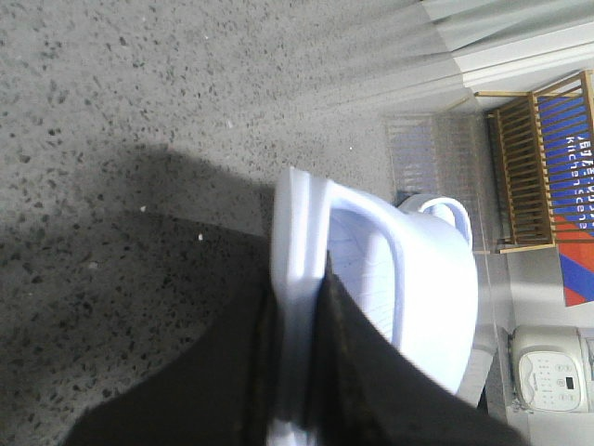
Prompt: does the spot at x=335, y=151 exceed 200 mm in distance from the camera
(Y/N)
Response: Y

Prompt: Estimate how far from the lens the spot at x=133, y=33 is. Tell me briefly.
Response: 170 mm.

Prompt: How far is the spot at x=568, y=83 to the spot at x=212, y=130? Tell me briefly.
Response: ~1236 mm

